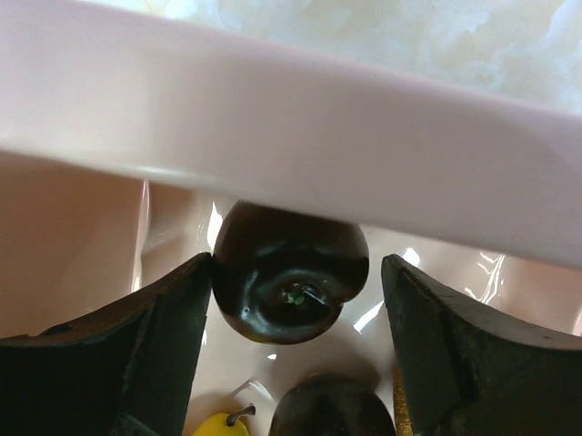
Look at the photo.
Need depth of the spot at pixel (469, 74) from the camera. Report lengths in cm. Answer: 16 centimetres.
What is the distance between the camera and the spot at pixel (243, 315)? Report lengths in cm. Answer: 13 centimetres.
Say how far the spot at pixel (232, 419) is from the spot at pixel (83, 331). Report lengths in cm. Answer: 16 centimetres.
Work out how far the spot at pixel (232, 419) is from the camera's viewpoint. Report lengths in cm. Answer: 21 centimetres.
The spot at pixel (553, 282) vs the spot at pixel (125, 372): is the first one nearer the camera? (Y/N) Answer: N.
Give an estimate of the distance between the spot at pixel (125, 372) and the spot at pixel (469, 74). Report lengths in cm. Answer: 17 centimetres.
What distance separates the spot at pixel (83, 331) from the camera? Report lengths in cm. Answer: 7 centimetres.
